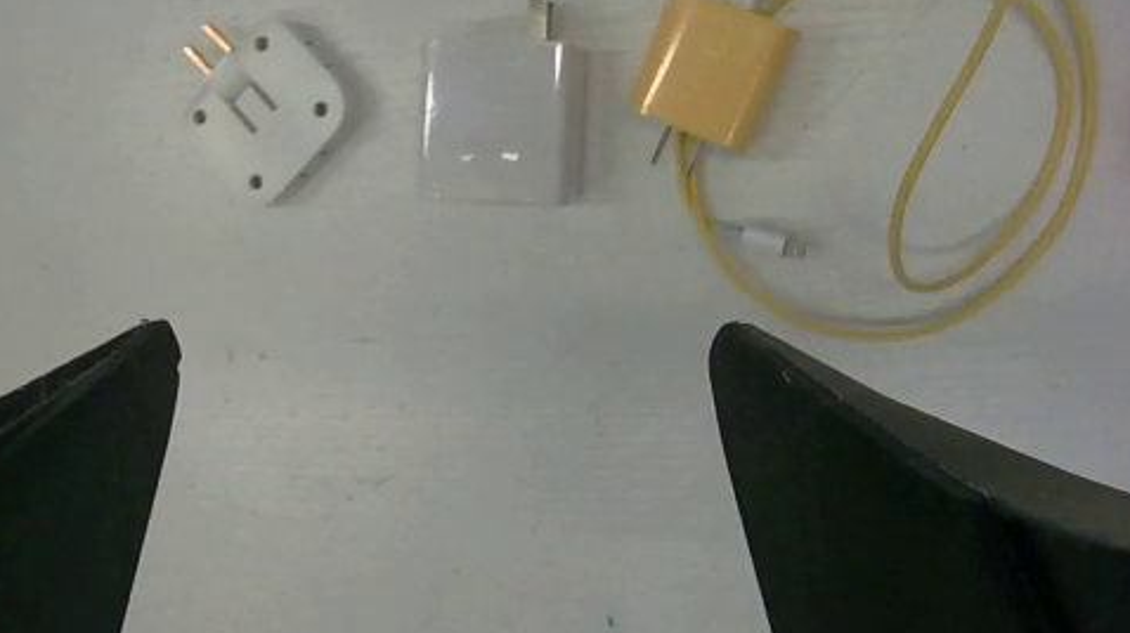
For a two-finger grasp, how wide is the white cube adapter seen at <504, 98>?
5.5 cm
Length of the straight line joining the white cube adapter seen at <504, 98> and the small white plug seen at <268, 112>?
9.9 cm
